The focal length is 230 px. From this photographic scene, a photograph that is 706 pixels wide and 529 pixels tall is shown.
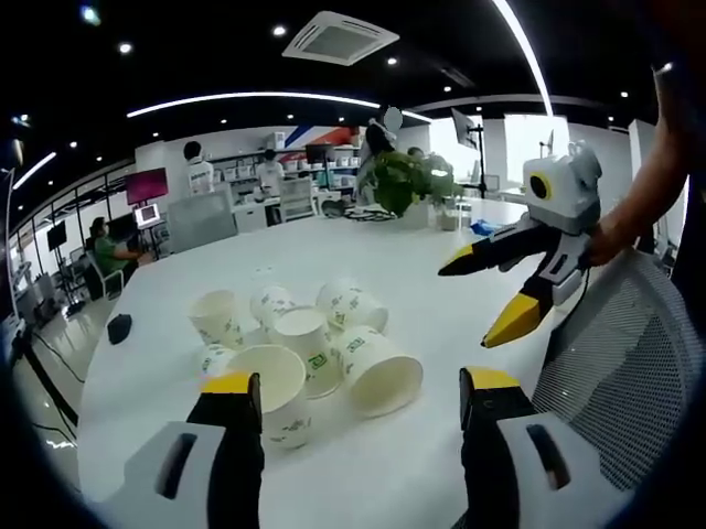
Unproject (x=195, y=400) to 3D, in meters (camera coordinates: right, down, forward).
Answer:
(-0.195, 0.164, 0.192)

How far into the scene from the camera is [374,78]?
11.738 ft

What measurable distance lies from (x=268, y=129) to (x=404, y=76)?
136.85 inches

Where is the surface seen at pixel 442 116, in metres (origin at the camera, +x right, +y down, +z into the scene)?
(2.261, -3.957, 5.061)

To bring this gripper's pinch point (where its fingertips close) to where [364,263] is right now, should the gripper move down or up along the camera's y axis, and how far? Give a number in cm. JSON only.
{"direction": "up", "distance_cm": 5.0}

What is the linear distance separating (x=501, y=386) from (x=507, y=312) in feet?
0.262

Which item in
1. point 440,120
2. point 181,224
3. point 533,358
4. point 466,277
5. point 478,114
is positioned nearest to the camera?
point 533,358

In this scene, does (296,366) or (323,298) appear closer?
(296,366)

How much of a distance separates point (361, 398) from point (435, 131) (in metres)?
6.624

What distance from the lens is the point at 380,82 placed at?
12.229 feet

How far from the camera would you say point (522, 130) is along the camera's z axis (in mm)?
3789

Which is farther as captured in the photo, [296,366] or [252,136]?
[252,136]

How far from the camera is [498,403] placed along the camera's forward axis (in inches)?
2.55

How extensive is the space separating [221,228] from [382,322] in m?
1.484

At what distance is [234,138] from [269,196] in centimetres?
237.4

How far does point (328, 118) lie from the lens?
5413mm

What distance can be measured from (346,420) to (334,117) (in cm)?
673.8

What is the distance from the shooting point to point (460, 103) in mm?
4140

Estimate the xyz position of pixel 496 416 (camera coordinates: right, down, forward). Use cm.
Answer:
(4.8, 5.3, 5.8)

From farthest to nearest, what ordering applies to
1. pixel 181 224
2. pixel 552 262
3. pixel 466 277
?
pixel 181 224 > pixel 466 277 > pixel 552 262

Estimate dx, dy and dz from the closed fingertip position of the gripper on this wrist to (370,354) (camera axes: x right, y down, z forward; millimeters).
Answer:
(12, 27, 65)

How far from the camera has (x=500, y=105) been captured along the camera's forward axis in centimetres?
388.9

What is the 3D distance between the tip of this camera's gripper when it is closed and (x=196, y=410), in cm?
8.8

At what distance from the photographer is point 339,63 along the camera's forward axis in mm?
2206

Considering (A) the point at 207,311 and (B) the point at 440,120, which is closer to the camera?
(A) the point at 207,311

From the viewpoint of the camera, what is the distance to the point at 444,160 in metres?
0.767

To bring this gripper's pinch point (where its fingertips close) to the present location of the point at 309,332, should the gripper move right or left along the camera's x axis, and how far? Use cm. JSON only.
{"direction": "left", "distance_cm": 4.1}
